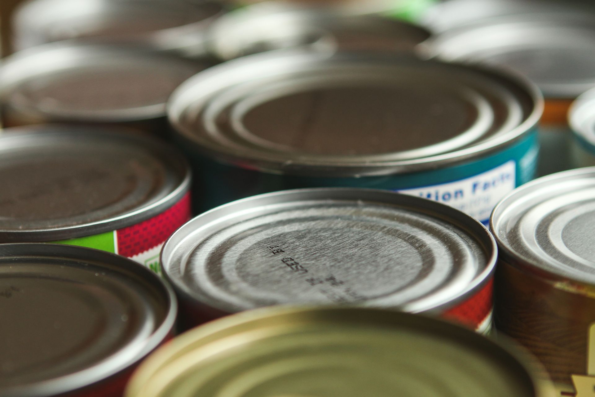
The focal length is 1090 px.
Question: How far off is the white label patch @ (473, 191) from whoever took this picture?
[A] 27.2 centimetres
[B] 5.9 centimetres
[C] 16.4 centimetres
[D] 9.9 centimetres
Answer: [A]

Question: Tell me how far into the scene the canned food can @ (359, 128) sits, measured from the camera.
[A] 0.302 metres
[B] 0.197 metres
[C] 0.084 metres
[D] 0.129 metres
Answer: [A]

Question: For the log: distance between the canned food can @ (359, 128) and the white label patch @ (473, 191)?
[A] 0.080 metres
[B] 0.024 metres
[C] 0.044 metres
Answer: [C]

